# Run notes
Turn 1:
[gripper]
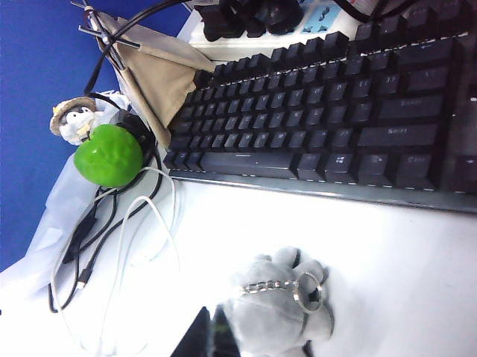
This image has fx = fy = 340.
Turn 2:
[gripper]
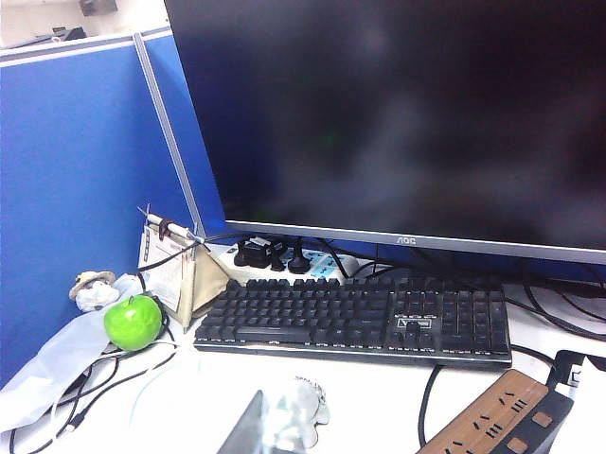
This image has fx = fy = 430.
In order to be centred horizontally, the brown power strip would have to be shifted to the left.
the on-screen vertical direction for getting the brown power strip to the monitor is up
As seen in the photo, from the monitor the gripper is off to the left.
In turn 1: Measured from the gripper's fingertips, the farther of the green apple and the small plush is the green apple.
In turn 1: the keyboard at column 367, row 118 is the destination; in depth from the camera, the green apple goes closer
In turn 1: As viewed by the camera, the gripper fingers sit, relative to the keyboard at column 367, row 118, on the left.
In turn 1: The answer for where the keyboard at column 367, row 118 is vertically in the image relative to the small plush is up.
